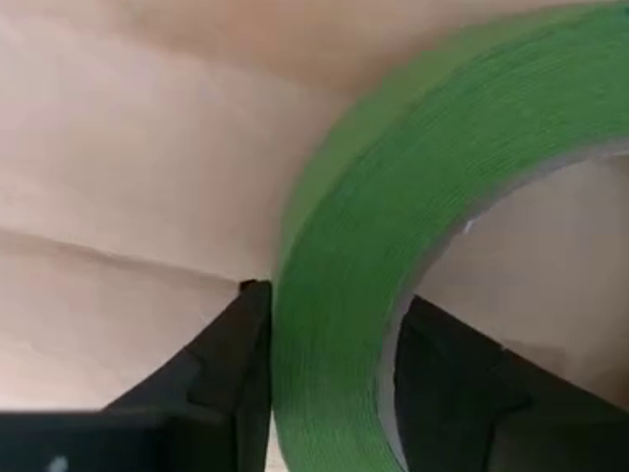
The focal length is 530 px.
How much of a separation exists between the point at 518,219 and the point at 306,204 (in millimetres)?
58

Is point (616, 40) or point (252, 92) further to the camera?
point (252, 92)

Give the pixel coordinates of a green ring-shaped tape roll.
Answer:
(492, 200)

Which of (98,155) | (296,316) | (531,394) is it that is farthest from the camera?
(98,155)

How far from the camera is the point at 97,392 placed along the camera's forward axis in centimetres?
13.1

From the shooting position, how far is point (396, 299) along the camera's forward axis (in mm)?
91

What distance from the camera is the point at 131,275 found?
4.77 inches

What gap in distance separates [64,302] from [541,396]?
0.340 ft

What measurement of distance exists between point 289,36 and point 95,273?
0.069 metres

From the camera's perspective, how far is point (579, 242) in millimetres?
127

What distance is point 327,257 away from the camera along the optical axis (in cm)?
8.6

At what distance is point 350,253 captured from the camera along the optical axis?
0.284 feet

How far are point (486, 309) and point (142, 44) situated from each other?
0.098 m

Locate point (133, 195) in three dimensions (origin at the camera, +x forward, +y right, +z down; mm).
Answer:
(115, -40, -9)

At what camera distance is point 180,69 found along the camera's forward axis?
0.107 meters

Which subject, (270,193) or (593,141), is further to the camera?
(270,193)

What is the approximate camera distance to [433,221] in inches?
3.36

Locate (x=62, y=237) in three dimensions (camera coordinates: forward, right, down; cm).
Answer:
(11.7, -5.7, 0.0)
